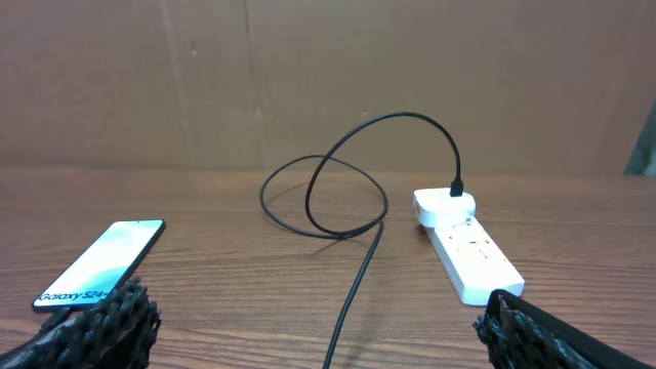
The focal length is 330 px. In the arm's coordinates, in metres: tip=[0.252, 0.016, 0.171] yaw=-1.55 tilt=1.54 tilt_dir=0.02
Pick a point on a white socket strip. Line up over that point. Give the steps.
White socket strip: at (465, 243)
Going straight down, the gripper lands: below the image
Offset right in the image ≈ 0.156 m
Offset up in the image ≈ 0.241 m
Image right, in the arm's axes = (cos(yaw), sin(yaw)) = (cos(-1.55), sin(-1.55)) = (0.021, -1.000)
Image up, in the arm's axes = (-sin(yaw), cos(yaw)) = (1.000, 0.021)
Move = offset right × image right + offset up × image up = 0.156 × (0.021, -1.000) + 0.241 × (1.000, 0.021) = (0.244, -0.151) m
New position = tip + move = (0.252, 0.016) + (0.244, -0.151) = (0.496, -0.135) m
Length of the move = √(0.244² + (-0.151)²) = 0.287 m
Lined up already (within 0.02 m)? 0.287 ≥ 0.02, so no
